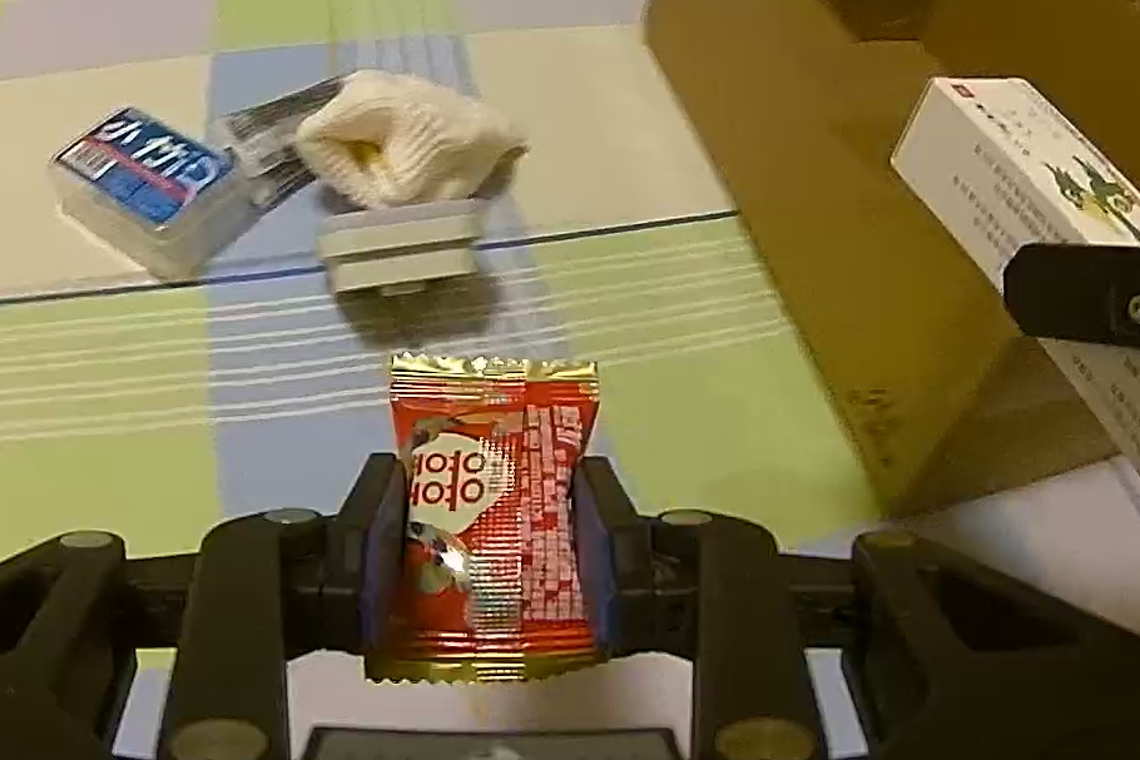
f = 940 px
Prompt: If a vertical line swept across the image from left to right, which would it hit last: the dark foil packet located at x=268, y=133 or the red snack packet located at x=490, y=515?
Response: the red snack packet

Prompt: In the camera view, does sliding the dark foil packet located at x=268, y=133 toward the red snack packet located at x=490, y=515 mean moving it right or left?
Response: right

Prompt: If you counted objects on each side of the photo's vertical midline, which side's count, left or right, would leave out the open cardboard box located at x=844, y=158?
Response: left

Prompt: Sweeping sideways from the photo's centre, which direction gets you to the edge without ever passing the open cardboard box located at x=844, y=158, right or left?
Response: left

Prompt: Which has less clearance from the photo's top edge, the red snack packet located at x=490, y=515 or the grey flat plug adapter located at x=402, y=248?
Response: the grey flat plug adapter

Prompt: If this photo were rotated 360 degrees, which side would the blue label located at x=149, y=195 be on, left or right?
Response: left

